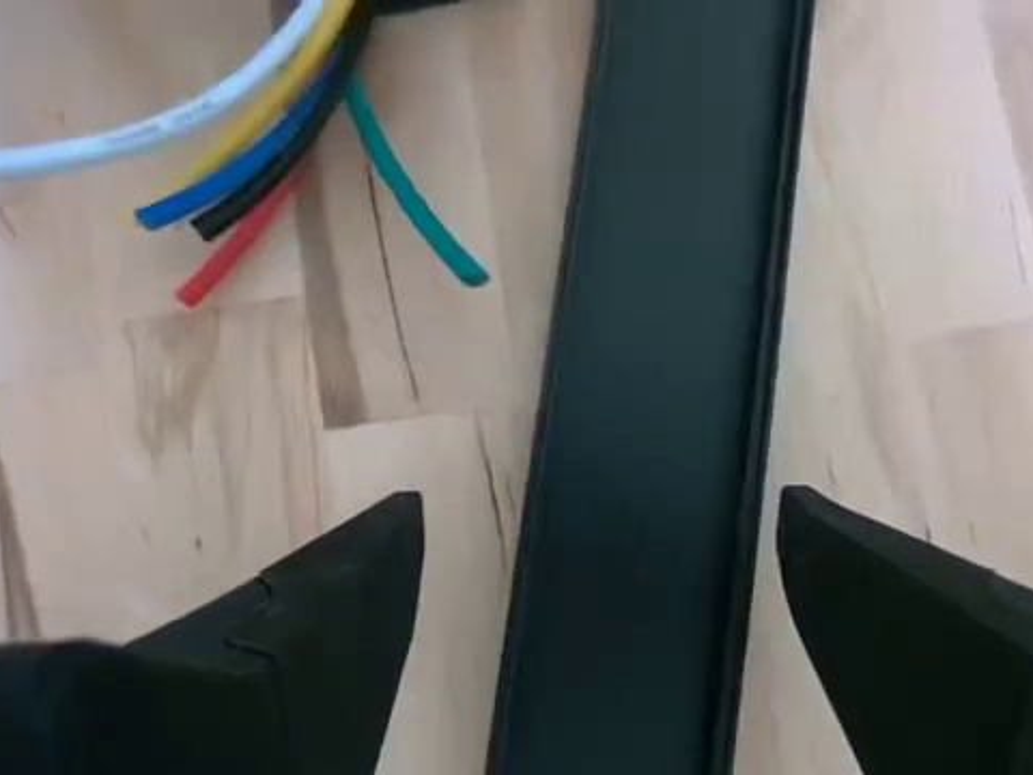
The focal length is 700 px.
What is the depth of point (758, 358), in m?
0.161
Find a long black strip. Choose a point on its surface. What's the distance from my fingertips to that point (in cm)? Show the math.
Where the fingertips would meet: pixel (603, 511), depth ≈ 10.9 cm
Long black strip: pixel (623, 657), depth ≈ 14.9 cm
Forward = object depth − fingertip depth = 14.9 − 10.9 = 4.0 cm
Right of the fingertips ≈ 0.8 cm
Down from the fingertips ≈ 3.8 cm
Distance = √(forward² + right² + down²) = √(4.0² + 0.8² + 3.8²) = 5.6 cm
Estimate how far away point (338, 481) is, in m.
0.152
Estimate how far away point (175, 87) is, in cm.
15.9
